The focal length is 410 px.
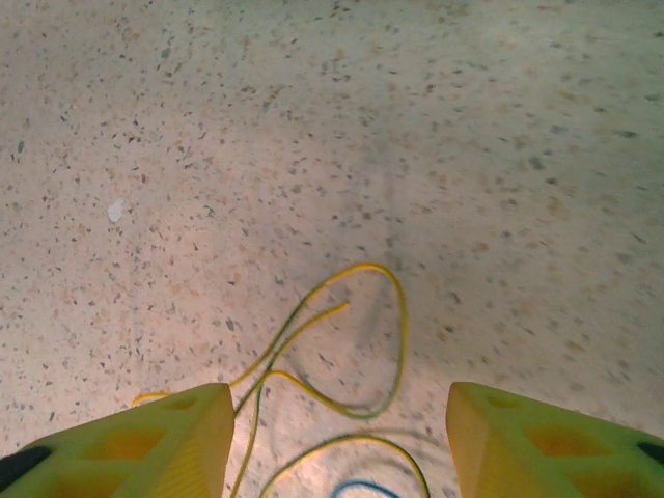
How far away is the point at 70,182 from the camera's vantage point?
0.181 m

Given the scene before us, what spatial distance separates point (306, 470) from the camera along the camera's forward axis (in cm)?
14.7

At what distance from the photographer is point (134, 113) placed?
0.570ft

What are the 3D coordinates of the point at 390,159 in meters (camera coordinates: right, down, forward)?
(0.020, -0.034, 0.145)

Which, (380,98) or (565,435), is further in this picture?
(380,98)

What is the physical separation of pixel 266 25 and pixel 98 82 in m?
0.082

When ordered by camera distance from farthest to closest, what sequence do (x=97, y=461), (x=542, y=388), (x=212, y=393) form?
(x=542, y=388), (x=212, y=393), (x=97, y=461)

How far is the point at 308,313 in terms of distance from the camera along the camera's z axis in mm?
150

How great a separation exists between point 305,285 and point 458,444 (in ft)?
0.261

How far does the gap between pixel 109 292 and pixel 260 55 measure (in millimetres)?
117

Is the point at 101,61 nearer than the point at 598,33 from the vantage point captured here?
No

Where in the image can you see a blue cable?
(359, 482)

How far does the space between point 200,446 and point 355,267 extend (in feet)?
0.268

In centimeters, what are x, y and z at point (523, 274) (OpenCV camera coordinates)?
(6.2, 0.7, 13.2)

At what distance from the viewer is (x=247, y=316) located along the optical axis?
6.12 inches

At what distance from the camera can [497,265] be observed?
5.29 inches

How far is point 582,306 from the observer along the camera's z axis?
127 mm

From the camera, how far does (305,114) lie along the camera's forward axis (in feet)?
0.505
